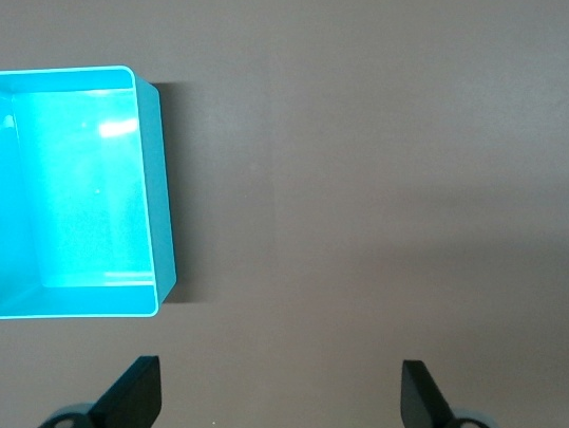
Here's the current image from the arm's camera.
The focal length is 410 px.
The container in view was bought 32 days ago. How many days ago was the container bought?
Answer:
It was bought 32 days ago.
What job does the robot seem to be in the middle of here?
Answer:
No clear task is visible, as the gripper is open and holding nothing.
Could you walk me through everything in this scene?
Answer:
A bright turquoise, open-topped bin sits on a plain grey-brown surface, cut off by the left edge of the photo, and it looks empty. Two black gripper fingers poke in from the bottom edge. The rest of the surface is bare, apart from some soft shadows.
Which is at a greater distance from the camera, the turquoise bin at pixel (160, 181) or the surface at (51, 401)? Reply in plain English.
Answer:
The surface at (51, 401) lies farther out.
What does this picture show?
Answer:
It shows an empty turquoise bin on a plain grey-brown surface, with two black gripper fingers at the bottom edge.
